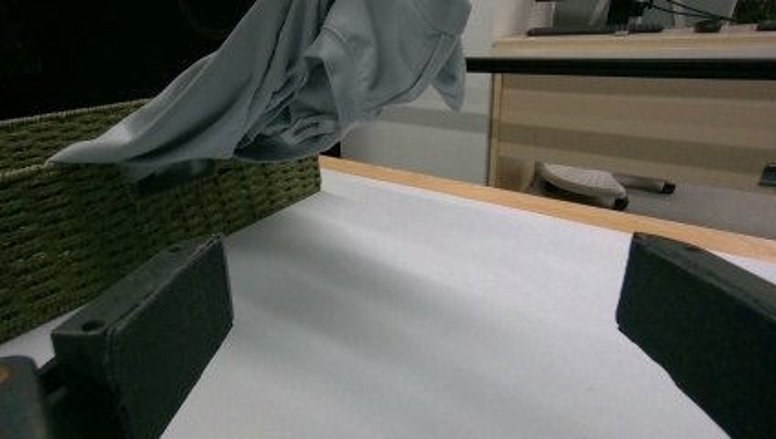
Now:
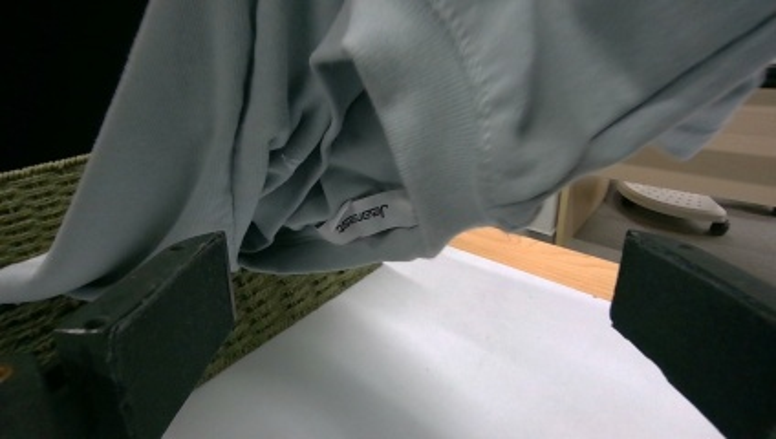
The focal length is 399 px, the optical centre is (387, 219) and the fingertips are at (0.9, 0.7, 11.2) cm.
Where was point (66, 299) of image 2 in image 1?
[115, 166]
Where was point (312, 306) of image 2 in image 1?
[268, 210]
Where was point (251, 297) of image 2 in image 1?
[224, 194]
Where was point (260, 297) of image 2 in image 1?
[231, 195]
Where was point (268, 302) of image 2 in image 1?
[236, 200]
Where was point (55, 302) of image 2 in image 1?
[105, 169]
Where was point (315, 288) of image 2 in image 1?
[270, 197]
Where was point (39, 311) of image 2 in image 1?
[93, 175]
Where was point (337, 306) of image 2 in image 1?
[289, 213]
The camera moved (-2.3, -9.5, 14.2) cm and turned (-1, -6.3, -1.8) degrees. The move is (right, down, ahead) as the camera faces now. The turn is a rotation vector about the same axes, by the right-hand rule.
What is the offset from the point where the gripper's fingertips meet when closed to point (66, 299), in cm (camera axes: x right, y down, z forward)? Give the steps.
Match in image 1: (115, 166)
Lens distortion: small
With the camera's turn undone = (115, 166) rotated by (1, 6.3, 1.8) degrees = (176, 155)
Shift in y = 155 - 299 = -144 px
Pixels from centre = 155 - 219 = -64 px
Depth = (focal length * move down - pixels from centre * move ahead) / shift = (399 * (-9.5) - (-64) * 14.2) / (-144) = (-3790.5 - (-908.8)) / (-144) = -2881.7 / (-144) = 20.0 cm
Right of the camera = (x - centre x) * depth / focal length = (66 - 387) * 20.0 / 399 = -16.1 cm
Down from the camera = (y - centre y) * depth / focal length = (299 - 219) * 20.0 / 399 = 4.0 cm
Offset = (right, down, depth) - fingertips = (-16.1, 4.0, 20.0) - (0.9, 0.7, 11.2) = (-17.0, 3.3, 8.8) cm
Would closing now pinch that exact spot? no
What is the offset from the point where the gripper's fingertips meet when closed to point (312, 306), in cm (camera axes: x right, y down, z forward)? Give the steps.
Match in image 1: (268, 210)
Lens distortion: small
With the camera's turn undone = (268, 210) rotated by (1, 6.3, 1.8) degrees = (315, 200)
Shift in y = 200 - 306 = -106 px
Pixels from centre = 200 - 219 = -19 px
Depth = (focal length * move down - pixels from centre * move ahead) / shift = (399 * (-9.5) - (-19) * 14.2) / (-106) = (-3790.5 - (-269.8)) / (-106) = -3520.7 / (-106) = 33.2 cm
Right of the camera = (x - centre x) * depth / focal length = (312 - 387) * 33.2 / 399 = -6.2 cm
Down from the camera = (y - centre y) * depth / focal length = (306 - 219) * 33.2 / 399 = 7.2 cm
Offset = (right, down, depth) - fingertips = (-6.2, 7.2, 33.2) - (0.9, 0.7, 11.2) = (-7.1, 6.5, 22.0) cm
Would closing now pinch that exact spot? no
